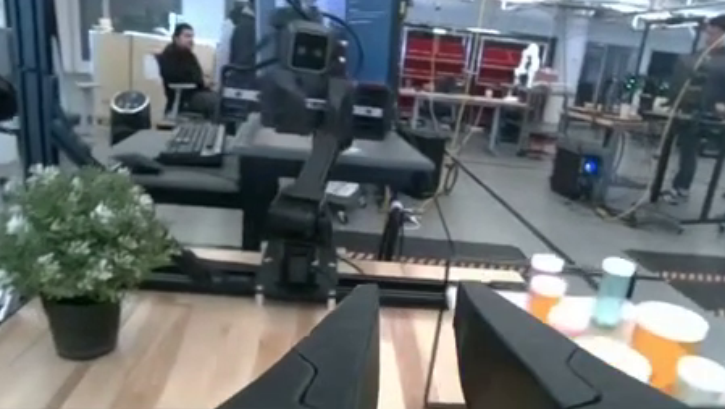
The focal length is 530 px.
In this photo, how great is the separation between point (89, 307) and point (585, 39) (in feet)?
17.51

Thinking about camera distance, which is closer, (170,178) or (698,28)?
(170,178)

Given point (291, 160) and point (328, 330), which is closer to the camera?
point (328, 330)

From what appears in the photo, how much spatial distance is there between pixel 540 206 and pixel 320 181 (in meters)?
4.48

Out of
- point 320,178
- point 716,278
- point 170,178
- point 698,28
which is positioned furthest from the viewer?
point 698,28

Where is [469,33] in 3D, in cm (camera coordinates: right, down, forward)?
(101.0, -161.6, 497.5)

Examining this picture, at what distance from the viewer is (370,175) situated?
51.33 inches

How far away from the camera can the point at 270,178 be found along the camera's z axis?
4.146 feet

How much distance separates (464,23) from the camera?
4981 millimetres

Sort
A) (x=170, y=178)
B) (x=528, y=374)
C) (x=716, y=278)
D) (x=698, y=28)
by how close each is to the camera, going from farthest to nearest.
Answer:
(x=698, y=28)
(x=716, y=278)
(x=170, y=178)
(x=528, y=374)

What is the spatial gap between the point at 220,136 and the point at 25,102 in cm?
96.2

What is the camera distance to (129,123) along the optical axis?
188.8 centimetres

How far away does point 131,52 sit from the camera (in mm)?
4015

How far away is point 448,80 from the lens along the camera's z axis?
16.318 ft

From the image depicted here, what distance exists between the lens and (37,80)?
0.72 m

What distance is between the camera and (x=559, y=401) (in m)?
0.06

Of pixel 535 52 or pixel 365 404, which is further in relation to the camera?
pixel 535 52

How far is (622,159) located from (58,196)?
212.91 inches

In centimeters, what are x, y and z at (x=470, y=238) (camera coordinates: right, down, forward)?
(79.3, 24.9, 382.3)

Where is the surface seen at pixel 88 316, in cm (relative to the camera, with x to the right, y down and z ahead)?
(-31.1, 12.6, 59.5)

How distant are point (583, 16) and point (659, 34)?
2.324ft

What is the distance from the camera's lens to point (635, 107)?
16.479 ft

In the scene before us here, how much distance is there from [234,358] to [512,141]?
507.9 centimetres
